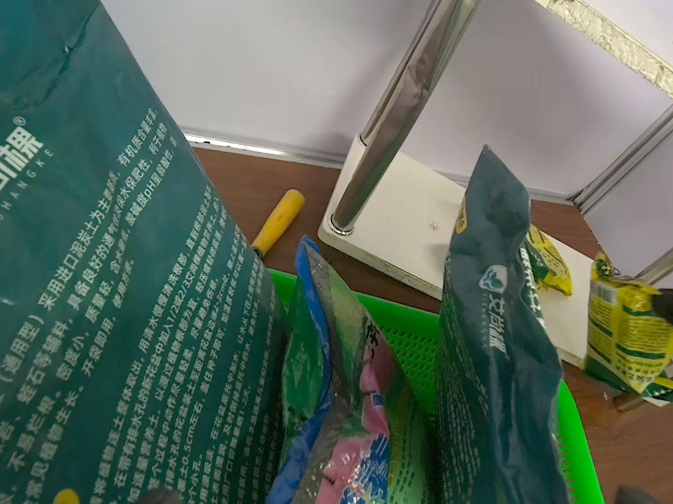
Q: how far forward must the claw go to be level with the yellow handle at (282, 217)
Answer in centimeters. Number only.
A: 39.3
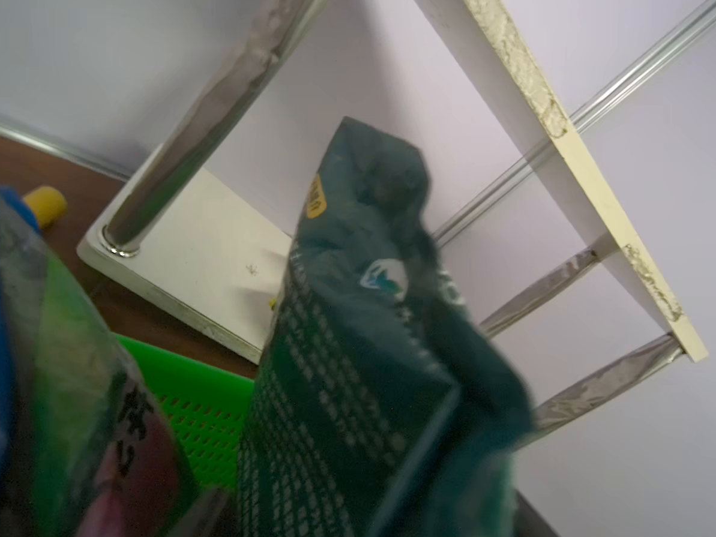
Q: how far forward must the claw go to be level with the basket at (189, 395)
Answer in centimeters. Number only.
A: 12.1
